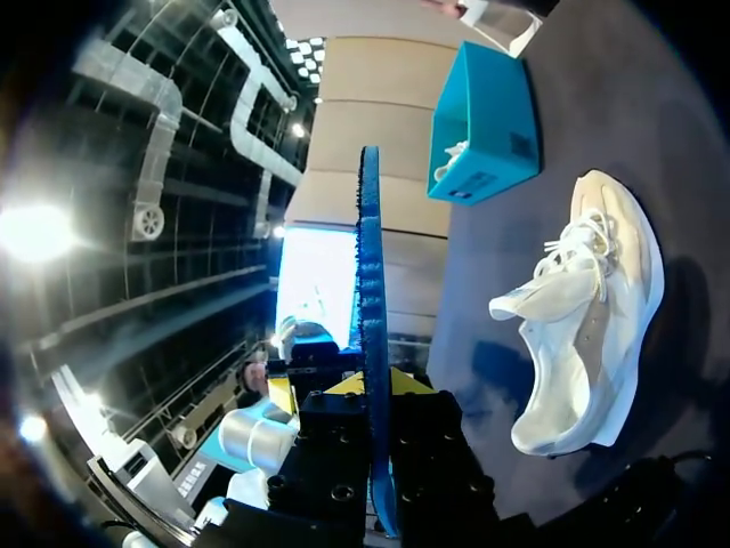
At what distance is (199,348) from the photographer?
4.64m

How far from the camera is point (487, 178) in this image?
41.7 centimetres

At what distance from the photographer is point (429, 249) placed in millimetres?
2005

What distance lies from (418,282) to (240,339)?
6.30m

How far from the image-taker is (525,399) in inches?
11.83

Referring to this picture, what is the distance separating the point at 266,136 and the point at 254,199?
1744mm

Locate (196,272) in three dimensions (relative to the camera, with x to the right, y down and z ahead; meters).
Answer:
(-4.259, -0.201, 4.363)

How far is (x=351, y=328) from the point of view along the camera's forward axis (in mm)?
1932

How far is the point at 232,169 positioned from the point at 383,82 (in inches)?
177.10

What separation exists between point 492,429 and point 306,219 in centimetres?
196.3

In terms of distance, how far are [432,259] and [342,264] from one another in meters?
0.76

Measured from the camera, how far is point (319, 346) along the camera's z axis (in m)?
0.30

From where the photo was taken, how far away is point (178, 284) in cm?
390.3

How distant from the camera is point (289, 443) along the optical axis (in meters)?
0.37

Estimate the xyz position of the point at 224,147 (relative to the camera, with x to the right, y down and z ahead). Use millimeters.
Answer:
(-3592, -3045, 4008)

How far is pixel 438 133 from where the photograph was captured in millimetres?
640

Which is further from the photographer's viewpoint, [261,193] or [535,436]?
[261,193]

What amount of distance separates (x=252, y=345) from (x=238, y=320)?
1109 mm

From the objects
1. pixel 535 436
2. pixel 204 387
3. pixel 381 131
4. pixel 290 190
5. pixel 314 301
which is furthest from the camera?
pixel 290 190

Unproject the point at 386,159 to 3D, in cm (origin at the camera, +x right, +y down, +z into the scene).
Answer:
(4.9, -118.5, 213.4)

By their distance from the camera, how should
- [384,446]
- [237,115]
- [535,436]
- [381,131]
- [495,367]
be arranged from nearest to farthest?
[384,446], [535,436], [495,367], [381,131], [237,115]

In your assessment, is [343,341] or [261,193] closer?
[343,341]
